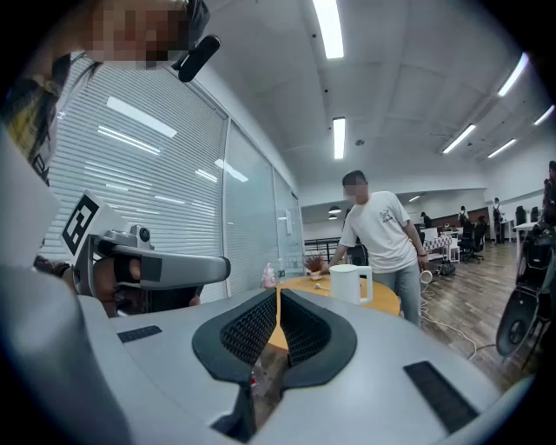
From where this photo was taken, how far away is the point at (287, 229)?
2.53 m.

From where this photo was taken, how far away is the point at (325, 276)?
1.23 m.

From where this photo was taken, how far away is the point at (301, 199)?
4.04 m.

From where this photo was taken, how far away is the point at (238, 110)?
1.26 m.

